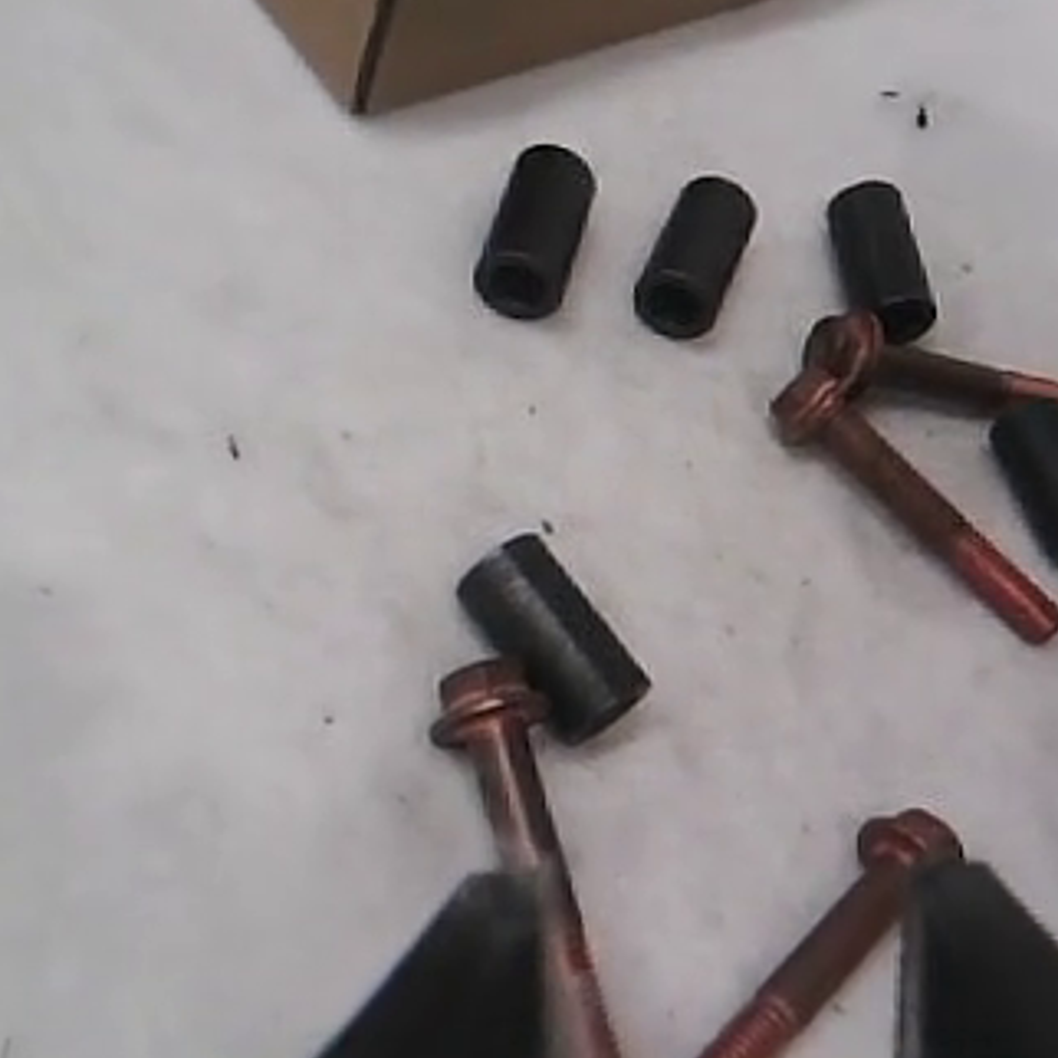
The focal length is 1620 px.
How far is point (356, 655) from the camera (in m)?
0.27
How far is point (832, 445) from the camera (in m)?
0.32
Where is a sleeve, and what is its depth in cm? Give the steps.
Location: (553, 632)
Opposite edges: (487, 553), (613, 721)
Size in the image = √((613 − 487)² + (721 − 553)²) = 210 px
Actual size ≈ 3.5 cm
Distance from the camera = focal length × actual size ÷ size in the image = 1620 × 3.5 ÷ 210 = 27.0 cm
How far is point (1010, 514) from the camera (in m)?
0.34
